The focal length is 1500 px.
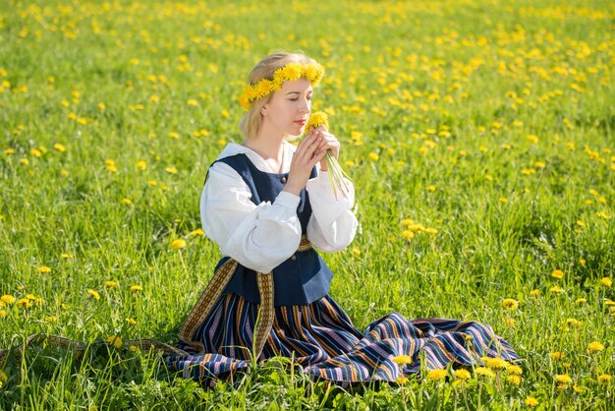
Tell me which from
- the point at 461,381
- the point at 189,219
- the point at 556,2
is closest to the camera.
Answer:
the point at 461,381

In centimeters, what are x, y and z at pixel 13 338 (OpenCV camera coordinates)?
(-100, 45, 513)

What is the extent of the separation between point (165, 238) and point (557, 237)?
1.87 meters

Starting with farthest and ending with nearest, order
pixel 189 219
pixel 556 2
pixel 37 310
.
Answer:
pixel 556 2 → pixel 189 219 → pixel 37 310

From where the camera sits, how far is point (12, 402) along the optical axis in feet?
15.0

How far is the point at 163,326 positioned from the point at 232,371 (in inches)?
38.0

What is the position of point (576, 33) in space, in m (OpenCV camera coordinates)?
(3.38, -2.16, 18.94)

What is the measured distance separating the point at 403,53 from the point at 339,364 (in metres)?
11.8

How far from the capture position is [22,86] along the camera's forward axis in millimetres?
12383

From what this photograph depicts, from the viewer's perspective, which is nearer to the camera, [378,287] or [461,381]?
[461,381]

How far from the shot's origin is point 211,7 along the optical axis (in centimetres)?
2337

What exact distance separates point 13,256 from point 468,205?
2.50m

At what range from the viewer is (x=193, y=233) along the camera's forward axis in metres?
6.75

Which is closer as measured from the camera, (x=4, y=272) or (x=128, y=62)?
(x=4, y=272)

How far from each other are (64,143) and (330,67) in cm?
533

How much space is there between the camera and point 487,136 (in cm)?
1028

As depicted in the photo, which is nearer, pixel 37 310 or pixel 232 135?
pixel 37 310

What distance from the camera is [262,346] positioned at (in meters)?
5.04

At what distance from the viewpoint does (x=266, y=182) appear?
17.6 ft

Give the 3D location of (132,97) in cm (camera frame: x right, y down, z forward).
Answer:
(-139, -85, 1194)

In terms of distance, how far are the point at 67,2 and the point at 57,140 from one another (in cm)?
1253

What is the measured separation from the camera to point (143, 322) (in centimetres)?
563

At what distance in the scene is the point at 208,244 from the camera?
6992 mm
